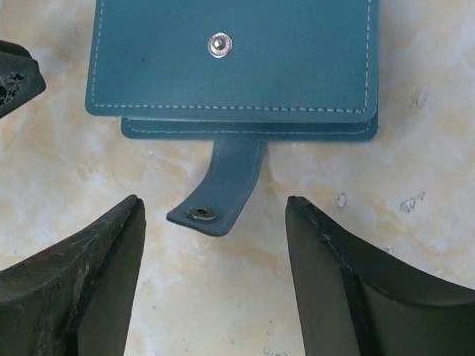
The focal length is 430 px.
Input: Forward gap along the approach axis between gripper tips and the teal-blue card holder seen at [235, 53] (cm)?
Output: 3.8 cm.
Input: Need the left-right offset of the teal-blue card holder seen at [235, 53] wrt the fingertips. [cm]
Output: 0.6 cm to the right.
